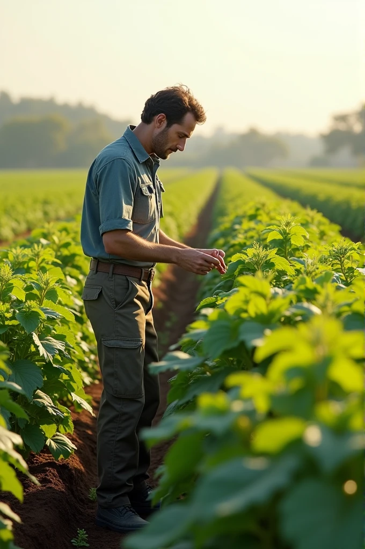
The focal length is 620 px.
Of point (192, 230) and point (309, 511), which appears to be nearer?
point (309, 511)

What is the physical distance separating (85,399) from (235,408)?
11.5 ft

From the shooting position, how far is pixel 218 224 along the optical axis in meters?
12.7

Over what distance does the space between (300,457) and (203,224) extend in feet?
67.1

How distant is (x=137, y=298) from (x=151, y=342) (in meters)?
0.43

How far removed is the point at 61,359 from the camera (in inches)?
161

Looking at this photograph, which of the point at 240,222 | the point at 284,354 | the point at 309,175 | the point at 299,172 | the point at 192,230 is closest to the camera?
the point at 284,354

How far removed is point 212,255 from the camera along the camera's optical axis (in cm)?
365

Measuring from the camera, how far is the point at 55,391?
13.4ft

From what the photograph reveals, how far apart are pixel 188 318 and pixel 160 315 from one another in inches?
16.5

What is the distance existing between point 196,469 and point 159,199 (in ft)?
7.95

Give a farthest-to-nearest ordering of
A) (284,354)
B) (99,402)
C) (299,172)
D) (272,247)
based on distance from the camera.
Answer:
(299,172) > (99,402) > (272,247) > (284,354)

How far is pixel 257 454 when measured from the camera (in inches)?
60.7

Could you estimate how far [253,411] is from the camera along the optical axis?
1549 millimetres

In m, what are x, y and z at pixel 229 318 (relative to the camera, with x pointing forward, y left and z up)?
(2.27, -0.17, -0.16)

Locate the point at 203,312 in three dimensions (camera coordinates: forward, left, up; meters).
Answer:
(2.49, -0.08, -0.15)

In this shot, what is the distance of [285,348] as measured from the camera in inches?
81.1

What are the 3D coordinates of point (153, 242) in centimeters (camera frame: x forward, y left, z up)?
(395, 18, 21)

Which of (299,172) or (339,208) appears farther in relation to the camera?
(299,172)

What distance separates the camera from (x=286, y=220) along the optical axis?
171 inches

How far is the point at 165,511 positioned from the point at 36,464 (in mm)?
2707

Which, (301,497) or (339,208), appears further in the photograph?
(339,208)

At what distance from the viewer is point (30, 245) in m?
6.41
